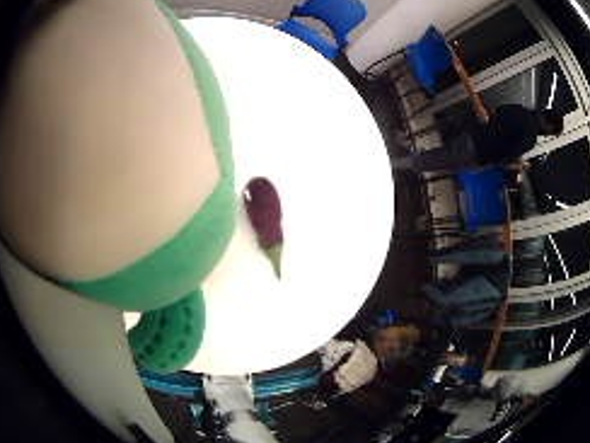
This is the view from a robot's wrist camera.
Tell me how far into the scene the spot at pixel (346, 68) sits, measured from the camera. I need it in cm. ~164 centimeters.
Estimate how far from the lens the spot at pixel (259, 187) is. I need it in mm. ~351 millimeters.
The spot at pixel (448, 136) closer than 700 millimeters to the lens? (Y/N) N.
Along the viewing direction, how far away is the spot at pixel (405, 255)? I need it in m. ~1.82 meters.
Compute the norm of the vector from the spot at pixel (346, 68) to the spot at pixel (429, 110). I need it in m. ~1.43 meters.
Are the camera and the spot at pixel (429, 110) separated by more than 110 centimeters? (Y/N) Y.
